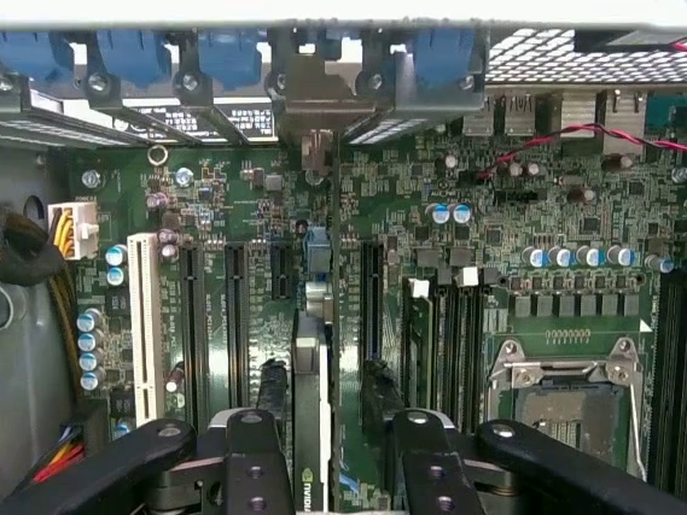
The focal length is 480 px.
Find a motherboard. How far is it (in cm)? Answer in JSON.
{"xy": [489, 276], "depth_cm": 20.5}
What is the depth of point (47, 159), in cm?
20.5
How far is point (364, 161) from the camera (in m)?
0.215
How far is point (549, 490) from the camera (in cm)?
8.7
